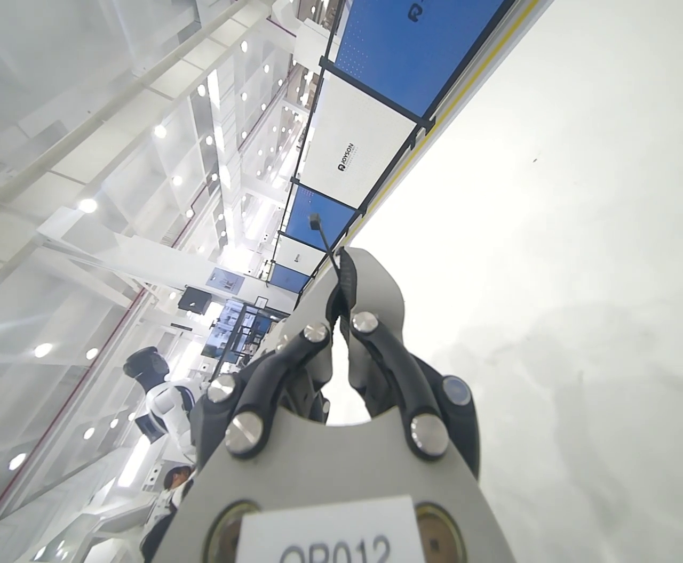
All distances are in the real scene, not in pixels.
- spatial distance the spot at pixel [164, 285] to the spot at pixel [355, 194]: 4.3 m.
- spatial distance the spot at pixel [298, 85] to the spot at pixel [71, 411]: 9.6 m.
- spatial distance the spot at pixel [484, 45] to the spot at pixel [201, 100]: 6.3 m.
- depth of the spot at pixel [355, 194]: 3.0 m.
